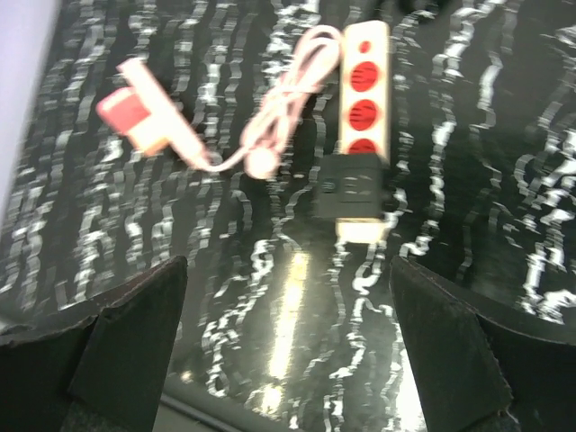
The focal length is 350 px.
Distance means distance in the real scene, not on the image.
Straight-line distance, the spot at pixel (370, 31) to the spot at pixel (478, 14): 5 in.
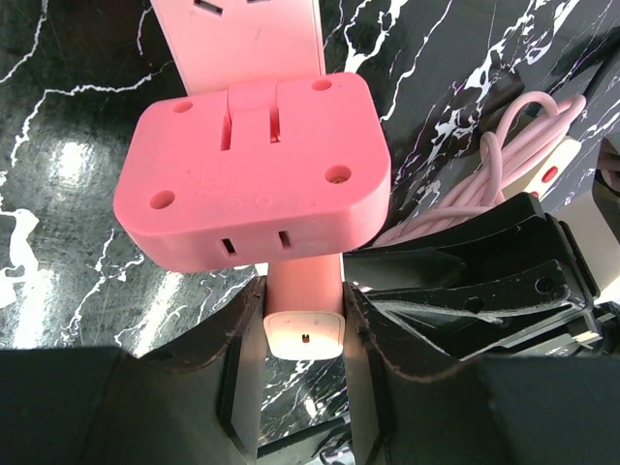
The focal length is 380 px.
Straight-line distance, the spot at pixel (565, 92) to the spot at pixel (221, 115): 12 in.
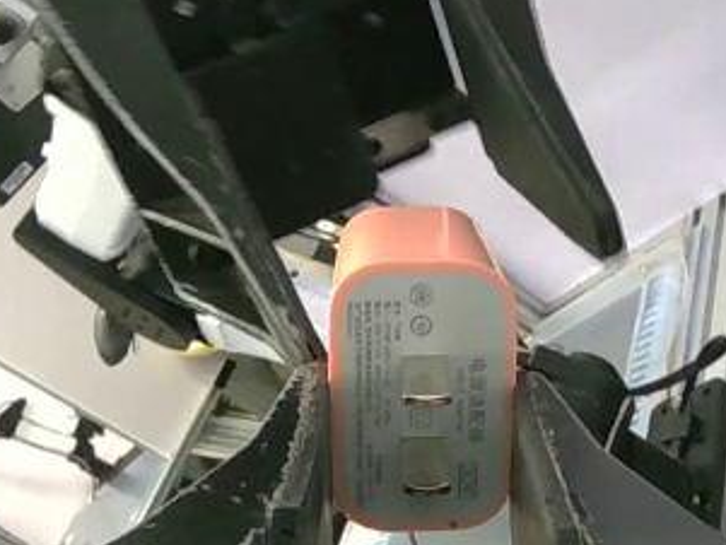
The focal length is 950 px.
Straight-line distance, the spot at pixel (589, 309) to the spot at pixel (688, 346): 7 in.
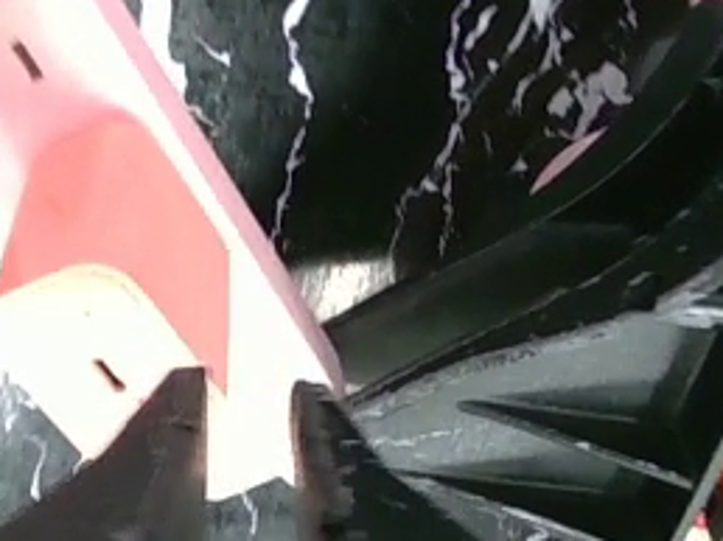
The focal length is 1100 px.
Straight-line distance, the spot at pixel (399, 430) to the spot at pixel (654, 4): 6 in.
